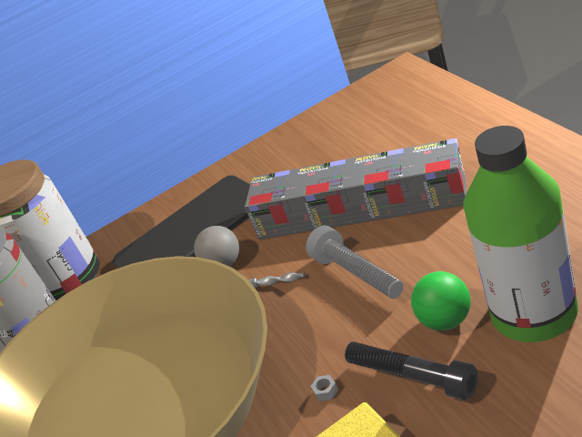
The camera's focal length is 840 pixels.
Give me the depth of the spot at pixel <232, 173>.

Approximately 87.3 centimeters.

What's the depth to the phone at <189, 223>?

It's 81.2 centimeters away.

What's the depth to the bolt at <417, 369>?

Depth: 57.1 centimeters.

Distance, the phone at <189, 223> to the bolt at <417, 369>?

The distance is about 31.9 centimeters.

